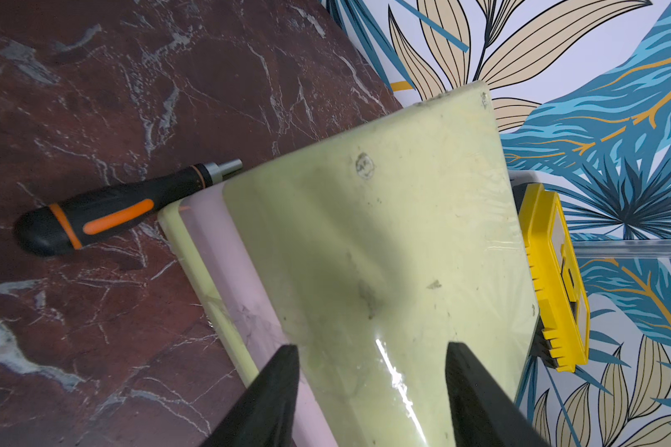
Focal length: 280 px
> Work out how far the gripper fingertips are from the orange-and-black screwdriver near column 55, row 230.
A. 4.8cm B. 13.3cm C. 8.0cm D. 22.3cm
D
